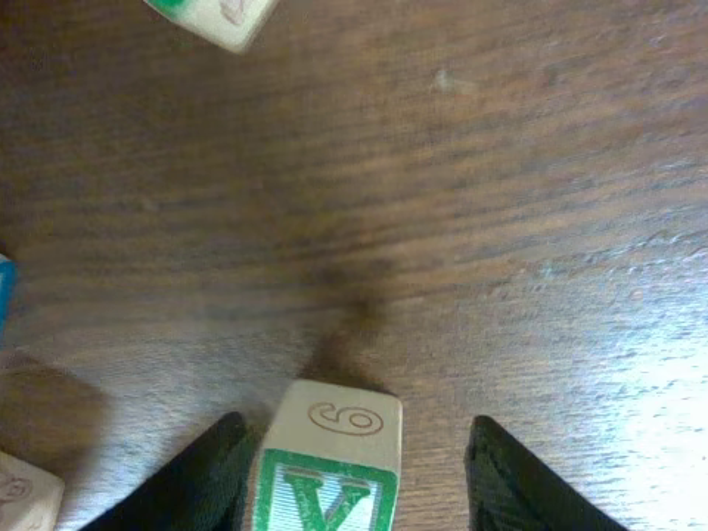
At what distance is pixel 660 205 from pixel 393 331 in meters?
0.071

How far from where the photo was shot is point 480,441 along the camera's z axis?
3.41 inches

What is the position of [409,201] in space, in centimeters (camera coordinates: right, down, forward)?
(1.4, -1.6, 11.7)

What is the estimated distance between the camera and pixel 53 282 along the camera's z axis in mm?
134

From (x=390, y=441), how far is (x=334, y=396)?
22mm

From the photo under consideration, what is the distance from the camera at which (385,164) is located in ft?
0.381

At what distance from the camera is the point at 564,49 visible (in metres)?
0.105

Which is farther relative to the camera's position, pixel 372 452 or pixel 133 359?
pixel 133 359

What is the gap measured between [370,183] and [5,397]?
12.9cm

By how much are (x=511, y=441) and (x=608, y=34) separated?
0.292 feet

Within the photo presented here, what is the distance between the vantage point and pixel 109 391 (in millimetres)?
141

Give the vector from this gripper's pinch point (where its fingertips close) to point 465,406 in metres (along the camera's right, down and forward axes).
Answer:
(0.030, 0.003, 0.034)

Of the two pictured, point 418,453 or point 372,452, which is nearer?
point 372,452

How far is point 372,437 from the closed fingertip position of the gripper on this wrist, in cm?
1.4

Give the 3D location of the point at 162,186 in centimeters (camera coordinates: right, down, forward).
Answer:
(-4.9, -2.0, 12.3)

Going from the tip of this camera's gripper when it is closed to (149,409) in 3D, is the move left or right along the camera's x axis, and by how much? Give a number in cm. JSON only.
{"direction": "left", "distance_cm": 6.0}

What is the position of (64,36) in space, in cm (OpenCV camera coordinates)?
(-7.1, -5.7, 11.7)

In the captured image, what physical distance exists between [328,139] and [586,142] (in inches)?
2.37

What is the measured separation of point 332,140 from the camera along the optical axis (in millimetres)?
116

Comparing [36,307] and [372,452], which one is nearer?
[372,452]

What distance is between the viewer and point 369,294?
4.89 inches

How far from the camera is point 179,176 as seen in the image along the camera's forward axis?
0.122m

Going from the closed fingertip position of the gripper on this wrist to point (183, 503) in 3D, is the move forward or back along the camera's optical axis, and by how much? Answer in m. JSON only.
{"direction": "back", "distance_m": 0.033}

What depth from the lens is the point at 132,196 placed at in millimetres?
125

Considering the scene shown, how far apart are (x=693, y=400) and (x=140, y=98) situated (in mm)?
160
